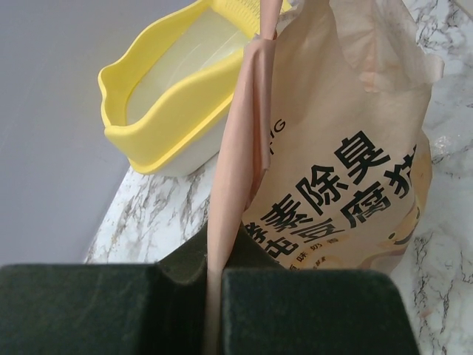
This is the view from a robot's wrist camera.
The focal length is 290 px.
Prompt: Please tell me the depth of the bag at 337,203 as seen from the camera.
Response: Approximately 0.172 m.

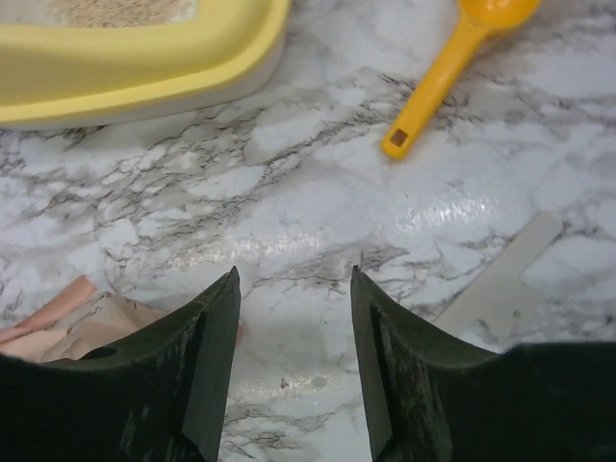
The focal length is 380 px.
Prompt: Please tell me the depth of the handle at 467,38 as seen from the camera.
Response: Approximately 0.276 m.

